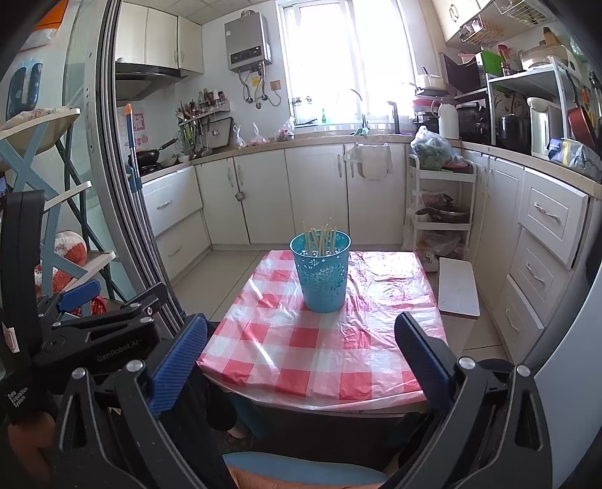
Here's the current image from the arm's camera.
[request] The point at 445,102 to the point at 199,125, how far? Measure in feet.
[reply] roughly 6.5 ft
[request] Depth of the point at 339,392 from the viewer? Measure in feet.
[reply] That's 1.1 ft.
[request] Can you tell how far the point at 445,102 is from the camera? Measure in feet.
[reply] It's about 3.3 ft away.
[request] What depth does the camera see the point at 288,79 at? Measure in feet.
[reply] 5.0 ft.
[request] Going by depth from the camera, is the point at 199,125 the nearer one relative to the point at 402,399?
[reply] No.
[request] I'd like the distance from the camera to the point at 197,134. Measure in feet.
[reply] Somewhere near 5.8 ft.
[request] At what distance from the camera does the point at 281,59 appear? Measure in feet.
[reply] Somewhere near 4.7 ft.
